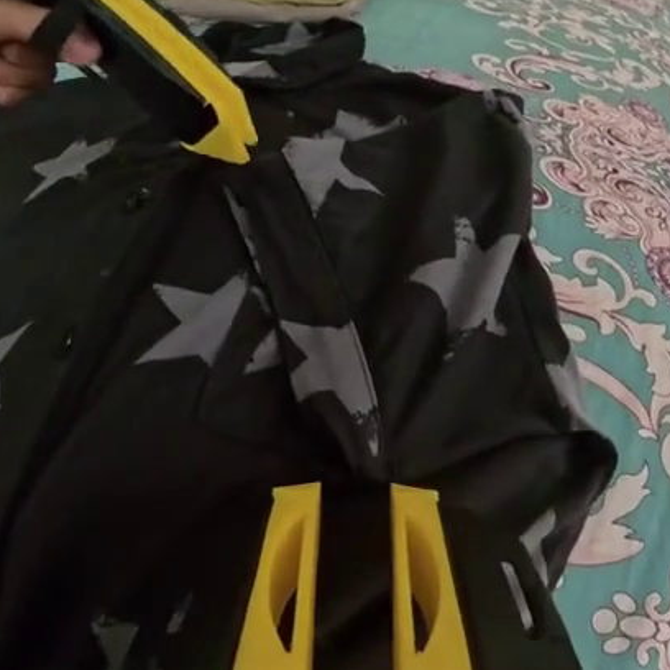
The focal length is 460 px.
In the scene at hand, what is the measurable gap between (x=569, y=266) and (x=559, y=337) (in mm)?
80

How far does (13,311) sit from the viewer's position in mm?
276

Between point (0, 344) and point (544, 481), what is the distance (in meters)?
0.33

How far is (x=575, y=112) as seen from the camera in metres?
0.41

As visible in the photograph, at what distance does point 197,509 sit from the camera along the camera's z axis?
0.20m

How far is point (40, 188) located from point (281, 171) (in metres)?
0.21

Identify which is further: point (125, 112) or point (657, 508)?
point (125, 112)

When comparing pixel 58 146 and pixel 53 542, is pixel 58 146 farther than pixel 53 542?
Yes

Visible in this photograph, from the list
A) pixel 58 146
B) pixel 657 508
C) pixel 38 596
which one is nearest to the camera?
pixel 38 596

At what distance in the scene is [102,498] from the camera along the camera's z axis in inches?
7.73

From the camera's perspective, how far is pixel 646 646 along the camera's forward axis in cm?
16.7

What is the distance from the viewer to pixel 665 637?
0.17m

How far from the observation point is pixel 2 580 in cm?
16.5

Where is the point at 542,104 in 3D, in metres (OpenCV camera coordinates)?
(0.194, -0.239, 0.417)

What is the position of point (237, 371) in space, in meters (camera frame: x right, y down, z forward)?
(-0.051, 0.018, 0.240)

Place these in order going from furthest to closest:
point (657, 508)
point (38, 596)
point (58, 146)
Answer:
1. point (58, 146)
2. point (657, 508)
3. point (38, 596)

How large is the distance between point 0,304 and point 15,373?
0.229ft

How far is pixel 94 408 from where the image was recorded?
0.22 m

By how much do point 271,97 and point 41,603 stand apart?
15.39 inches

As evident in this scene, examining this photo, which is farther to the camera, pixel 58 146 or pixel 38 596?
pixel 58 146

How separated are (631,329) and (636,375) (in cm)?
3.4

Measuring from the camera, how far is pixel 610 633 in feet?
0.57

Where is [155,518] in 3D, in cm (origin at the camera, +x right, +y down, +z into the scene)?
(-8.6, 8.0, 19.3)
